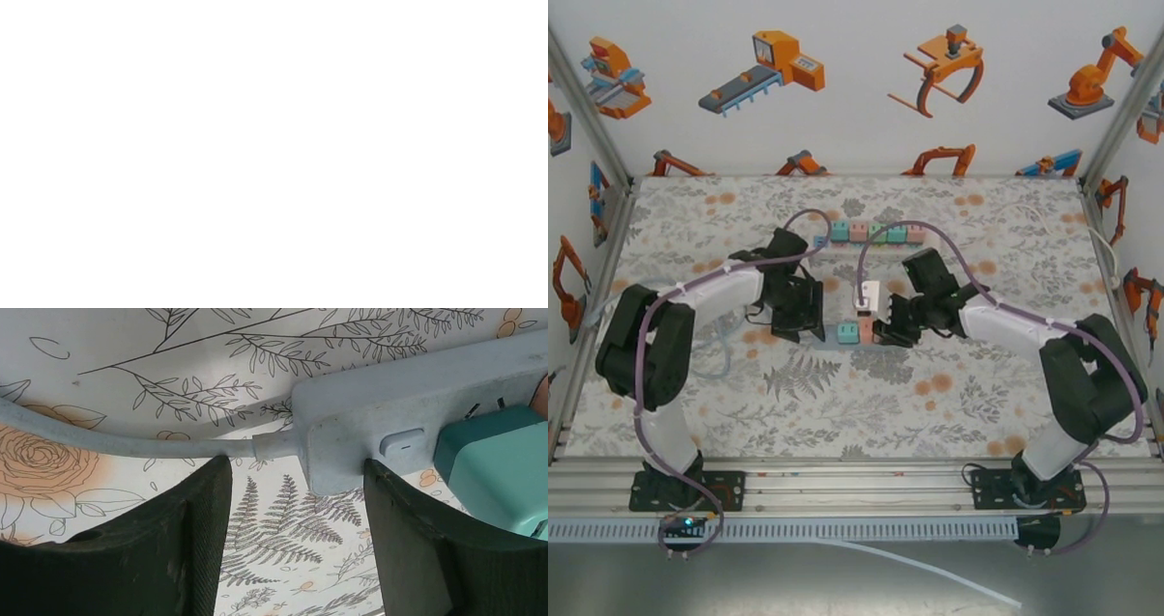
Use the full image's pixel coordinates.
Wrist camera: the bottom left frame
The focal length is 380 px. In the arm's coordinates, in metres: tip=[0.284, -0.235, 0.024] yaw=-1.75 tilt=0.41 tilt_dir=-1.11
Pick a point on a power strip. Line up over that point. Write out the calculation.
Power strip: at (374, 412)
Spot straight below the gripper: (295, 464)
Error right in the image ≈ 0.027 m
Error up in the image ≈ 0.024 m
Image right, in the arm's axes = (cos(yaw), sin(yaw)) = (cos(-1.75), sin(-1.75)) = (-0.178, -0.984)
Image up, in the arm's axes = (-sin(yaw), cos(yaw)) = (0.984, -0.178)
Move = error right * image right + error up * image up = 0.027 * (-0.178, -0.984) + 0.024 * (0.984, -0.178) = (0.019, -0.031) m
Goal = tip + move = (0.284, -0.235) + (0.019, -0.031) = (0.303, -0.266) m
Length of the move = sqrt(0.019^2 + (-0.031)^2) = 0.036 m
Already lined up (within 0.02 m)? 0.036 >= 0.02, so no
